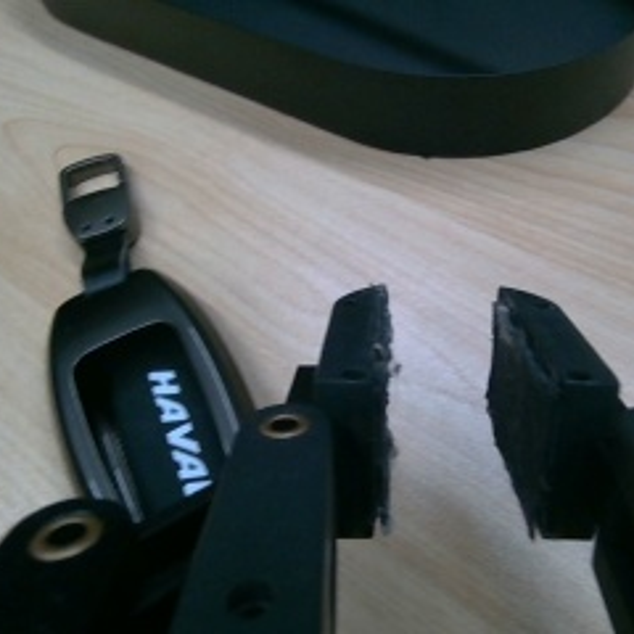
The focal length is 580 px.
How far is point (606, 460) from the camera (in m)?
0.073
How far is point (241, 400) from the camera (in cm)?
13.0
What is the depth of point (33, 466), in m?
0.135
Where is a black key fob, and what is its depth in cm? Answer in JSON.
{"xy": [154, 405], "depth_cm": 13.3}
